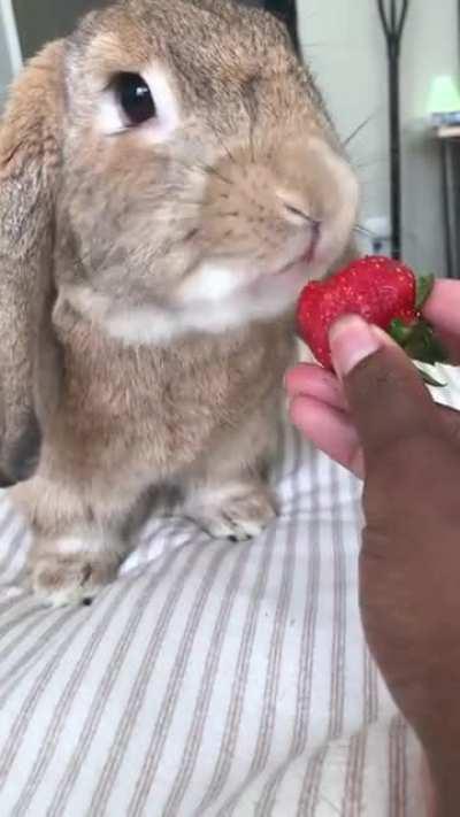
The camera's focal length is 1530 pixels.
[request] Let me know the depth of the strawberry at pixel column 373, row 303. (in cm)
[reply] about 44.7 centimeters
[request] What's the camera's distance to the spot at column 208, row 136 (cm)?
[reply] about 52.5 centimeters
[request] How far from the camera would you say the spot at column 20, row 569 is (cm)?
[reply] about 65.7 centimeters
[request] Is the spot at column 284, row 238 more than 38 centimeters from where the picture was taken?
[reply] yes
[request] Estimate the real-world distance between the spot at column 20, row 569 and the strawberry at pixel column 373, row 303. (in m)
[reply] about 0.267 meters
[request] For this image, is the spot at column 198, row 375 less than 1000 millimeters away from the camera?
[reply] yes
